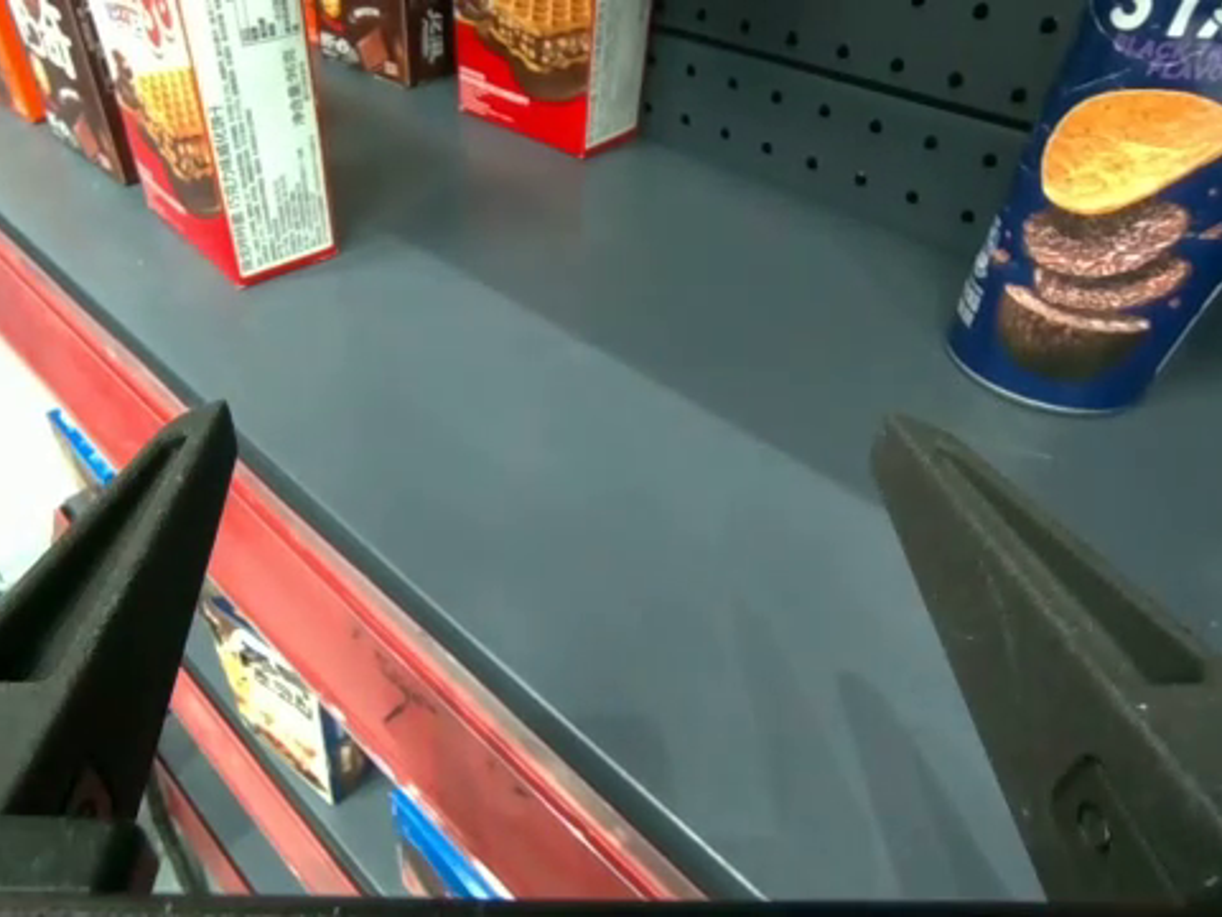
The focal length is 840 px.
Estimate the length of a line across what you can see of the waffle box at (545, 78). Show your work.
Physical size ~ 10.6 cm
Opposite edges: (459, 78), (640, 78)
Size in pixels = 640 - 459 = 181 px
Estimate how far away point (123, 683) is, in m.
0.087
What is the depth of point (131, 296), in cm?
37.1
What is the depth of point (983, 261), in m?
0.324
